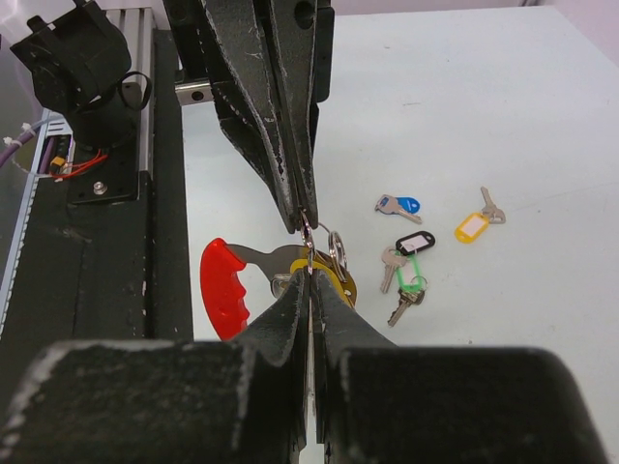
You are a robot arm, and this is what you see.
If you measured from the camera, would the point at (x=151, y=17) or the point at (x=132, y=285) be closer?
Going with the point at (x=132, y=285).

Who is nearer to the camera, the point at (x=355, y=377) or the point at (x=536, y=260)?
That's the point at (x=355, y=377).

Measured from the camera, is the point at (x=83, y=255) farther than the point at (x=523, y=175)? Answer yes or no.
no

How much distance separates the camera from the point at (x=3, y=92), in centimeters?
Somewhere near 49.1cm.

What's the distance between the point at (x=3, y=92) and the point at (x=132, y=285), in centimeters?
Roughly 36.1cm.

